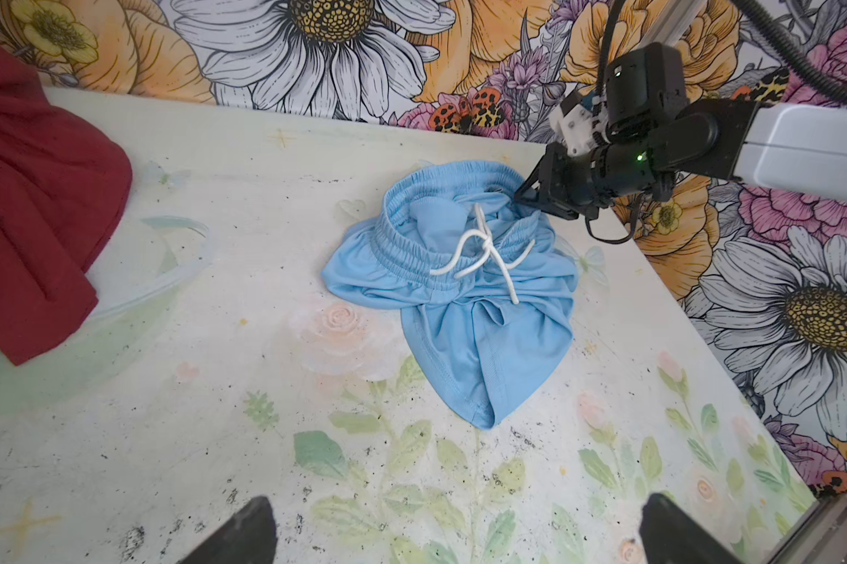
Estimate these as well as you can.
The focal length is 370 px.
If we cropped this photo down to only its right half, would the part of the red cloth at (37,177) still be in it?
No
Trimming one side off the image so that the part of the red cloth at (37,177) is cut out, which side goes, the right or left?
Left
